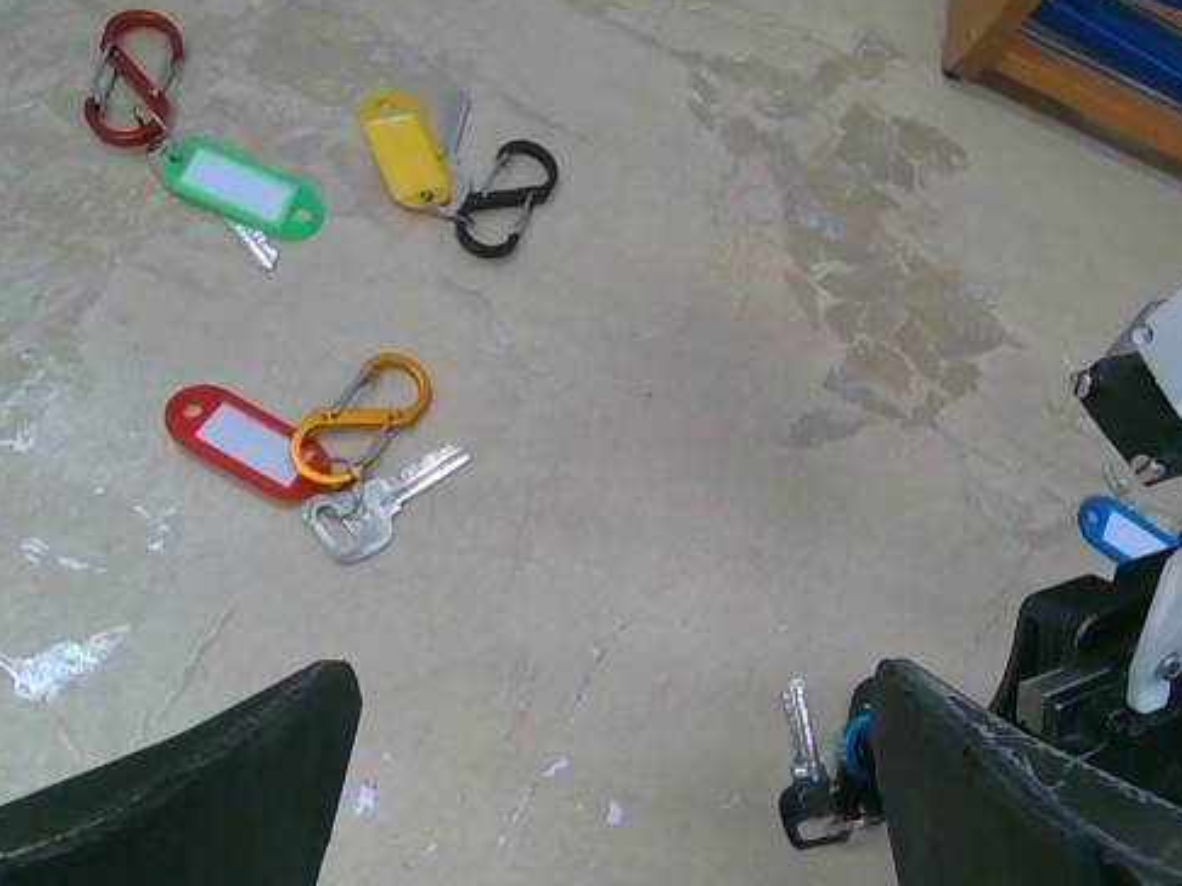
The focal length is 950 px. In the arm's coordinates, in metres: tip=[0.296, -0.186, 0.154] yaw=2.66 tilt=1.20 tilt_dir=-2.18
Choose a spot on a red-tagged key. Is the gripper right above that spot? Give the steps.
Red-tagged key: at (234, 432)
Spot straight below the gripper: (480, 769)
Gap right in the image: about -0.078 m
Gap up in the image: about 0.093 m
Image right, in the arm's axes = (cos(yaw), sin(yaw)) = (cos(2.66), sin(2.66)) = (-0.886, 0.463)
Image up, in the arm's axes = (-sin(yaw), cos(yaw)) = (-0.463, -0.886)
Move = gap right * image right + gap up * image up = -0.078 * (-0.886, 0.463) + 0.093 * (-0.463, -0.886) = (0.026, -0.119) m
Target = tip + move = (0.296, -0.186) + (0.026, -0.119) = (0.322, -0.305) m
Length of the move = sqrt(0.026^2 + (-0.119)^2) = 0.122 m
Lined up (within 0.02 m)? 0.122 >= 0.02, so no
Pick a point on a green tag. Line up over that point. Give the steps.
Green tag: at (234, 188)
Spot straight below the gripper: (480, 769)
Gap right in the image: about -0.090 m
Gap up in the image: about 0.174 m
Image right, in the arm's axes = (cos(yaw), sin(yaw)) = (cos(2.66), sin(2.66)) = (-0.886, 0.463)
Image up, in the arm's axes = (-sin(yaw), cos(yaw)) = (-0.463, -0.886)
Move = gap right * image right + gap up * image up = -0.090 * (-0.886, 0.463) + 0.174 * (-0.463, -0.886) = (-0.001, -0.196) m
Target = tip + move = (0.296, -0.186) + (-0.001, -0.196) = (0.295, -0.382) m
Length of the move = sqrt((-0.001)^2 + (-0.196)^2) = 0.196 m
Lined up before moving (within 0.02 m)? 0.196 >= 0.02, so no
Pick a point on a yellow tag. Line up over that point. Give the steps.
Yellow tag: at (404, 149)
Spot straight below the gripper: (480, 769)
Gap right in the image: about -0.040 m
Gap up in the image: about 0.201 m
Image right, in the arm's axes = (cos(yaw), sin(yaw)) = (cos(2.66), sin(2.66)) = (-0.886, 0.463)
Image up, in the arm's axes = (-sin(yaw), cos(yaw)) = (-0.463, -0.886)
Move = gap right * image right + gap up * image up = -0.040 * (-0.886, 0.463) + 0.201 * (-0.463, -0.886) = (-0.058, -0.197) m
Target = tip + move = (0.296, -0.186) + (-0.058, -0.197) = (0.238, -0.383) m
Length of the move = sqrt((-0.058)^2 + (-0.197)^2) = 0.205 m
Lined up before moving (within 0.02 m)? 0.205 >= 0.02, so no
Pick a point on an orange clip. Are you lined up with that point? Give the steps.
Orange clip: at (363, 410)
Spot straight below the gripper: (480, 769)
Gap right in the image: about -0.043 m
Gap up in the image: about 0.106 m
Image right, in the arm's axes = (cos(yaw), sin(yaw)) = (cos(2.66), sin(2.66)) = (-0.886, 0.463)
Image up, in the arm's axes = (-sin(yaw), cos(yaw)) = (-0.463, -0.886)
Move = gap right * image right + gap up * image up = -0.043 * (-0.886, 0.463) + 0.106 * (-0.463, -0.886) = (-0.011, -0.114) m
Target = tip + move = (0.296, -0.186) + (-0.011, -0.114) = (0.285, -0.300) m
Length of the move = sqrt((-0.011)^2 + (-0.114)^2) = 0.115 m
Lined up (within 0.02 m)? 0.115 >= 0.02, so no
